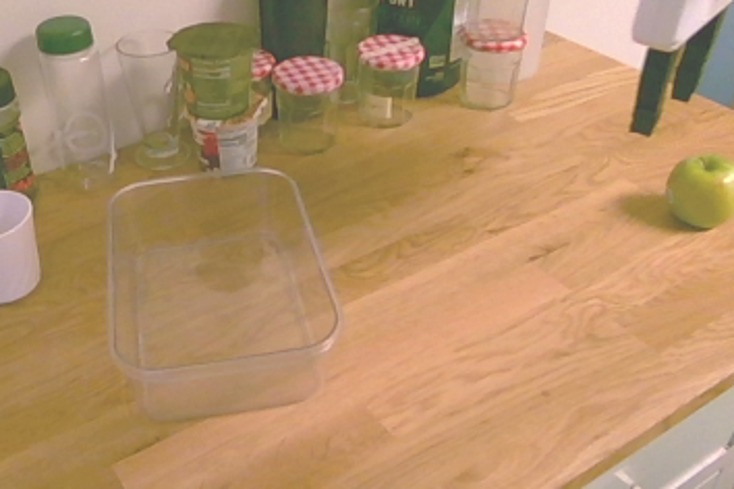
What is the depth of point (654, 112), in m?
0.698
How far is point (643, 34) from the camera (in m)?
0.626
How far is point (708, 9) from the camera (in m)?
0.641
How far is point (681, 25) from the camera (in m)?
0.606
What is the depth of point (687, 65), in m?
0.749
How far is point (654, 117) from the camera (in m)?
0.700
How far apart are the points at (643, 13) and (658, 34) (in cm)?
1.9
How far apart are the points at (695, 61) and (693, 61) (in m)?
0.002
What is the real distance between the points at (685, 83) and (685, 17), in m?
0.176
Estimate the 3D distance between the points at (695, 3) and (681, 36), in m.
0.025
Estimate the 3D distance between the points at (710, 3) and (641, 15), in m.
0.066
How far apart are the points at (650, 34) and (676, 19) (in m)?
0.022
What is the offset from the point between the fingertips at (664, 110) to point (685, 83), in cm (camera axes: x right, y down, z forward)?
2.7, -2.7, 1.6
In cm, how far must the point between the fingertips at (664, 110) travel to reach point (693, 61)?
5.3
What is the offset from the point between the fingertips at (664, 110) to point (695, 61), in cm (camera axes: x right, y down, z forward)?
2.9, -4.5, 0.1
